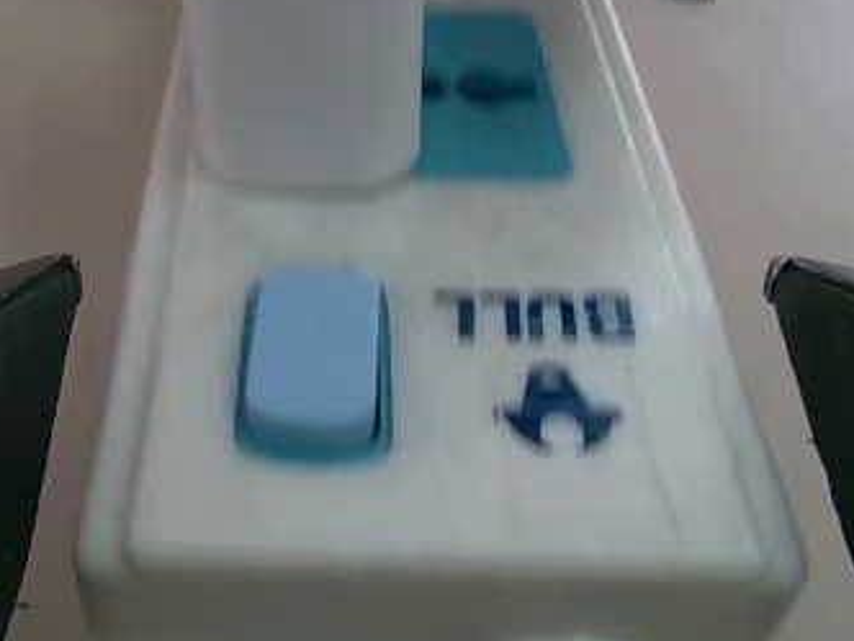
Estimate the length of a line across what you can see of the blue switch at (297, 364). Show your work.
Real span ≈ 1.2 cm
Opposite edges: (240, 364), (387, 364)
Span in the image = 387 - 240 = 147 px
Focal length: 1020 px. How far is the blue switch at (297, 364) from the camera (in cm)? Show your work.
Depth = focal length · real span / span in the image = 1020 · 1.2 / 147 = 8.3 cm
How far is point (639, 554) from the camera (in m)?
0.074
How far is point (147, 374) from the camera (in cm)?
8.1
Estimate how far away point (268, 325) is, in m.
0.084
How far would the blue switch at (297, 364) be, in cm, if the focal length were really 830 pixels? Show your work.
Depth = focal length · real span / span in the image = 830 · 1.2 / 147 = 6.8 cm
